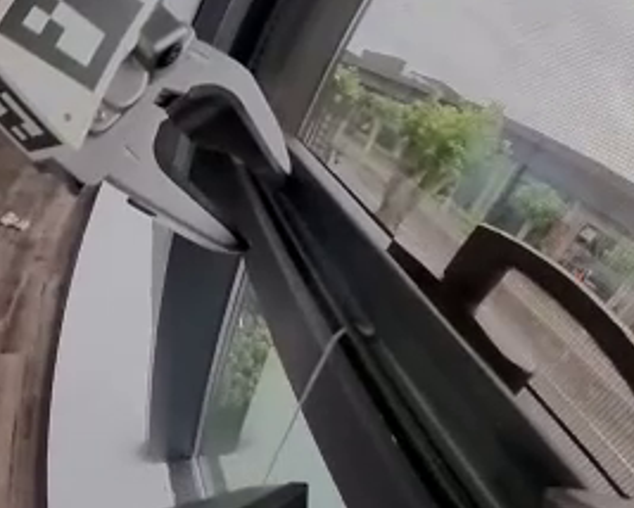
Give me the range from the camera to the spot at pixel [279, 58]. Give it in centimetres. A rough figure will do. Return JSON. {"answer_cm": 43}
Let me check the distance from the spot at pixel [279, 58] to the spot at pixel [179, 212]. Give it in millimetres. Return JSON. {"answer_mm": 300}
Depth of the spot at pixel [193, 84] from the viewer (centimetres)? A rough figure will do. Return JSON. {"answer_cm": 21}
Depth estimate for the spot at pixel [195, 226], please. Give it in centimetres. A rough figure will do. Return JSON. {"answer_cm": 22}
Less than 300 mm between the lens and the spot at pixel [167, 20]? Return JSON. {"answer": true}
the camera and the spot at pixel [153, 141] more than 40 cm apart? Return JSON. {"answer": false}
